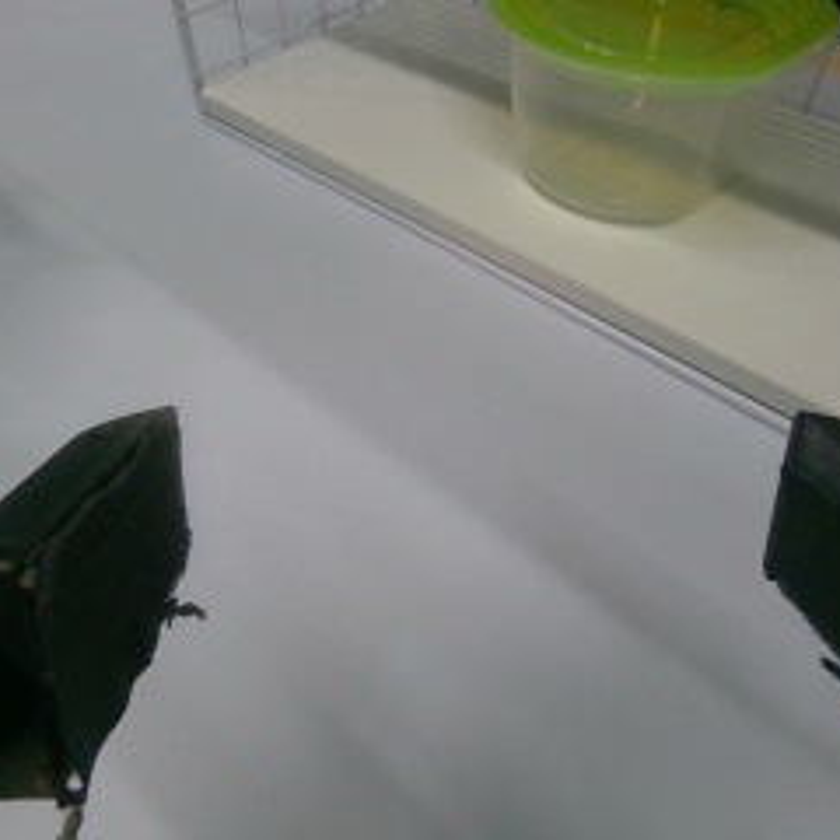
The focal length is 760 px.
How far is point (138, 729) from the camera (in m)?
0.169
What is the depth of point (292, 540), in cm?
20.1
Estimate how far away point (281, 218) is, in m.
0.299
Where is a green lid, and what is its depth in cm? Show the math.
Location: (684, 40)
Edge pixels: (526, 40), (820, 40)
Size in the image = 820 - 526 = 294 px
True size ≈ 8.5 cm
Distance from the camera = focal length × true size / size in the image = 760 × 8.5 / 294 = 22.0 cm
